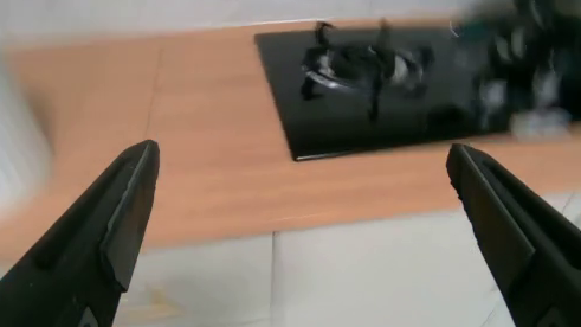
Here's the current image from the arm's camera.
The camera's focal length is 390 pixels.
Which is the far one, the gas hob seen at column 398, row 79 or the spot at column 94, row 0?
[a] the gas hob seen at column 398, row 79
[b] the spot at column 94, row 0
[b]

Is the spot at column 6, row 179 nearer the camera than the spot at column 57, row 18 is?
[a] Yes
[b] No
[a]

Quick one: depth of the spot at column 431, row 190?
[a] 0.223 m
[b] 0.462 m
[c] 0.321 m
[b]

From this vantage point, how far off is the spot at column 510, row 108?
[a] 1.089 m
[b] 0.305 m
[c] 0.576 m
[c]

